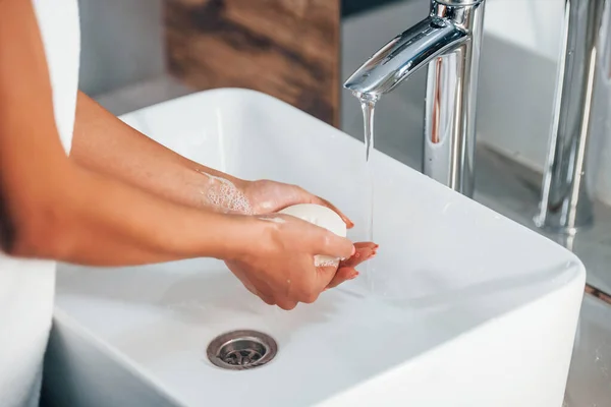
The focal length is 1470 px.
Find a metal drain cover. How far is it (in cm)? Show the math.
Position in the image: (241, 350)
Edge pixels: (206, 352), (277, 347)
Apparent size = √((277 − 206)² + (352 − 347)²) = 71 px
Physical size ≈ 6.7 cm
Distance = focal length × physical size / apparent size = 1470 × 6.7 / 71 = 138.7 cm
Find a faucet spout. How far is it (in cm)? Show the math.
Position in the image: (405, 56)
Edge pixels: (350, 90), (456, 25)
Apparent size = √((456 − 350)² + (90 − 25)²) = 124 px
Physical size ≈ 10.6 cm
Distance = focal length × physical size / apparent size = 1470 × 10.6 / 124 = 125.7 cm
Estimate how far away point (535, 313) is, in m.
1.209
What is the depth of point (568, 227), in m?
1.521
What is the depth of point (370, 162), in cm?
140.7
